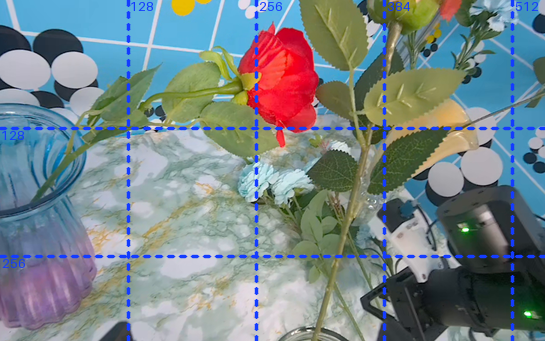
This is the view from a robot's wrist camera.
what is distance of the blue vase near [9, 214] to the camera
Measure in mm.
188 millimetres
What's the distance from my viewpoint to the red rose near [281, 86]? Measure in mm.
218 millimetres
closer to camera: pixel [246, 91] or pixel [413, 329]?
pixel [246, 91]
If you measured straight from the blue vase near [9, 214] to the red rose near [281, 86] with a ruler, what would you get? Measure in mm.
198 millimetres
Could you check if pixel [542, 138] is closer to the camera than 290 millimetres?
no
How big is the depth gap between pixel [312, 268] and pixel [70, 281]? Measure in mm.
206 millimetres
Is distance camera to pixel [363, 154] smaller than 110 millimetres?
no
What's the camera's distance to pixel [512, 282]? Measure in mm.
302 millimetres
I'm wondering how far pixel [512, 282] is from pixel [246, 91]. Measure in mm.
293 millimetres
